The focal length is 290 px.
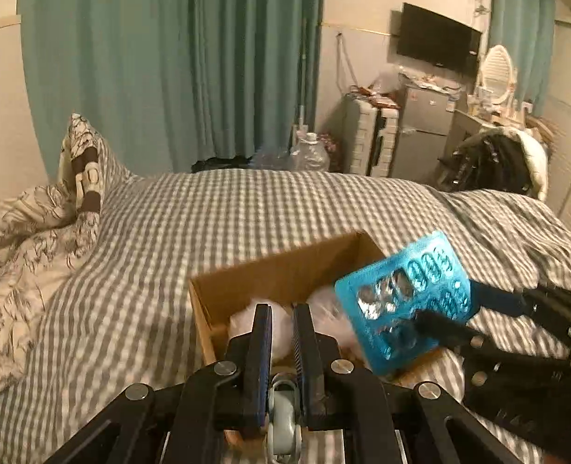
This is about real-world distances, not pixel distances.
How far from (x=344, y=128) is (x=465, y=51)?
49.81 inches

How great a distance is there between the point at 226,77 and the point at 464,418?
2249 mm

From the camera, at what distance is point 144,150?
3.977 feet

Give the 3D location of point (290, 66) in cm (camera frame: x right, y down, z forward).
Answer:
(4.4, -123.9, 188.8)

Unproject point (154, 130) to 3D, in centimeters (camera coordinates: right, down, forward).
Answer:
(-66.9, -52.9, 130.1)

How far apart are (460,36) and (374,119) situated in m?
1.150

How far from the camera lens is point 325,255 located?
35.0cm

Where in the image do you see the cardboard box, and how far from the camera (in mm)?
[272, 274], 332 mm

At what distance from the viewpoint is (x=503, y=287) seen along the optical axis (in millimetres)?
412

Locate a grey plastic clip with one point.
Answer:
(284, 438)

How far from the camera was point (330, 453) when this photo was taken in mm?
243

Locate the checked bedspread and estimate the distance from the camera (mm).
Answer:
(142, 247), 450 mm

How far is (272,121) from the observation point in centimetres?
213.1

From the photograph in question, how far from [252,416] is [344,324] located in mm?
239

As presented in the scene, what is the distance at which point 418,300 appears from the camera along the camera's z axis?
0.585ft

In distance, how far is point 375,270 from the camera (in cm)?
19.0

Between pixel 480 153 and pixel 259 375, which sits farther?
pixel 480 153

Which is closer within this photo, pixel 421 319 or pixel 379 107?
pixel 421 319

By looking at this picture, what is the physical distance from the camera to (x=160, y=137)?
1.384 metres

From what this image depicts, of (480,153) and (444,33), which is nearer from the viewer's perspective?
(480,153)
